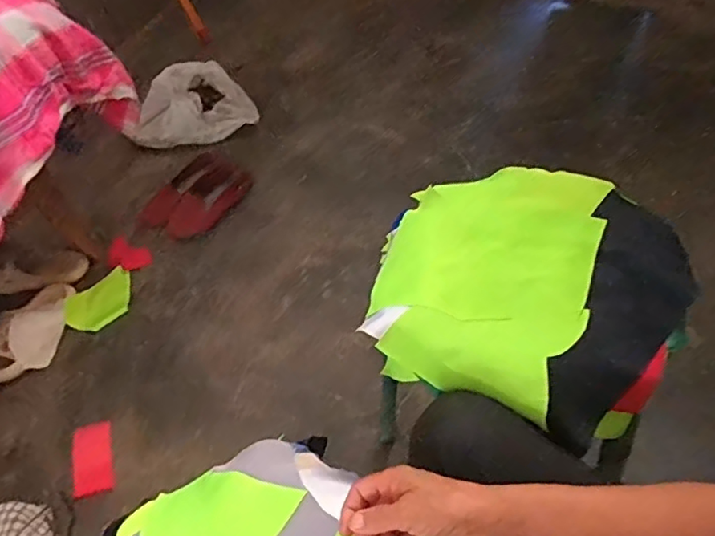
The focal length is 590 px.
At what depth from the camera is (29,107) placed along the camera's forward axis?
3.018ft

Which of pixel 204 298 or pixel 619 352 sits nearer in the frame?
pixel 619 352

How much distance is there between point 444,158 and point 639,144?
17.09 inches

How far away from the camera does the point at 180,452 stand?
3.447ft

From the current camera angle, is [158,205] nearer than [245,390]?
No

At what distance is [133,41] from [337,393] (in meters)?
1.489

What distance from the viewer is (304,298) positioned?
1.211 metres

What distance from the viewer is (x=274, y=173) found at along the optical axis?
1511 mm

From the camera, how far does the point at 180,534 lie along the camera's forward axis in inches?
24.12

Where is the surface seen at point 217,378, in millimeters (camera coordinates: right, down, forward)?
(-262, 208, 1119)

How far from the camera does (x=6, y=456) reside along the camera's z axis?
1.082 metres

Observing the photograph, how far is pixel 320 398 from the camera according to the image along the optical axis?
1.090 metres

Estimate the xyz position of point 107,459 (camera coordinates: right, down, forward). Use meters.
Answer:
(-0.440, 0.337, 1.055)

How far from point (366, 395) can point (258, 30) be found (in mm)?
1636

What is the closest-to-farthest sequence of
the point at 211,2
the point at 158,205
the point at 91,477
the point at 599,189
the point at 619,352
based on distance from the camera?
the point at 619,352
the point at 599,189
the point at 91,477
the point at 158,205
the point at 211,2

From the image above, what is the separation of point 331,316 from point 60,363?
0.555 meters

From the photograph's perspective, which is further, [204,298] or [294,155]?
[294,155]

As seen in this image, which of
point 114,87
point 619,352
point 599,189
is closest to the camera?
point 619,352

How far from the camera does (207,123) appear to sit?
1611 mm

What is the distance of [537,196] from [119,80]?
0.862m

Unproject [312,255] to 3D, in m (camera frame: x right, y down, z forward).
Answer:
(-0.096, -0.027, 1.266)

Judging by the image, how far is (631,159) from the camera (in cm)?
108.3

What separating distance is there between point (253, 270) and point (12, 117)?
513mm
